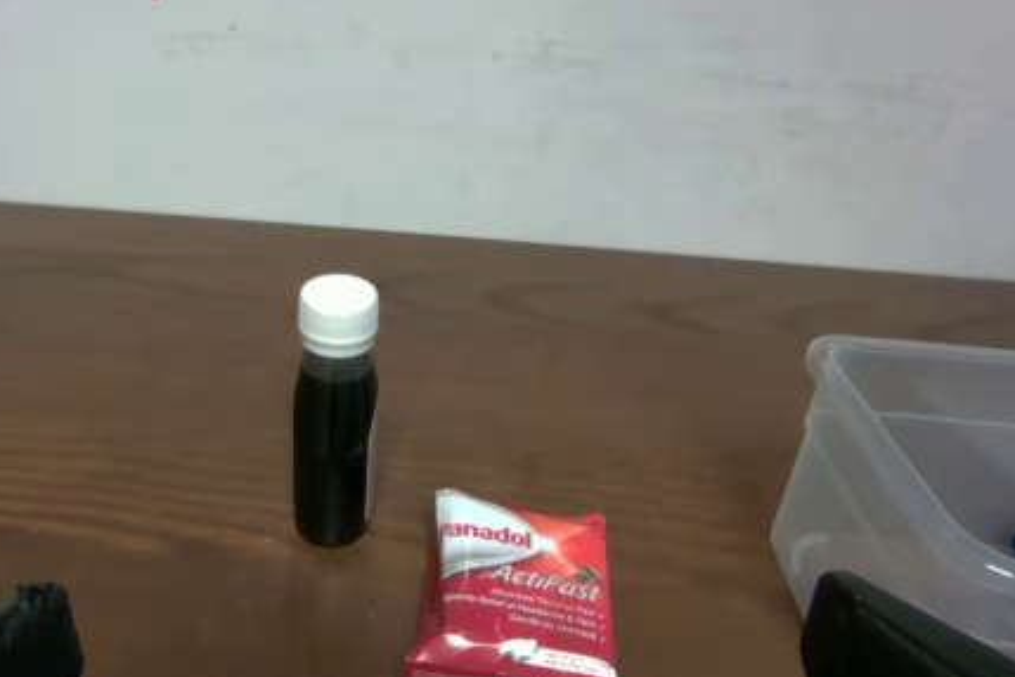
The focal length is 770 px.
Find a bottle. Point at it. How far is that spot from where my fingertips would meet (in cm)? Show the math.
Where the fingertips would meet: pixel (414, 617), depth ≈ 9.5 cm
Bottle: pixel (339, 299), depth ≈ 28.0 cm
Ahead = object depth - fingertip depth = 28.0 - 9.5 = 18.5 cm
Right of the fingertips ≈ -2.9 cm
Down from the fingertips ≈ -5.0 cm
Distance = sqrt(ahead^2 + right^2 + down^2) = sqrt(18.5^2 + (-2.9)^2 + (-5.0)^2) = 19.4 cm
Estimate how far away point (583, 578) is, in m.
0.276
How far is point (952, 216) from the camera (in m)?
0.583
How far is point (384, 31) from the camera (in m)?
0.522
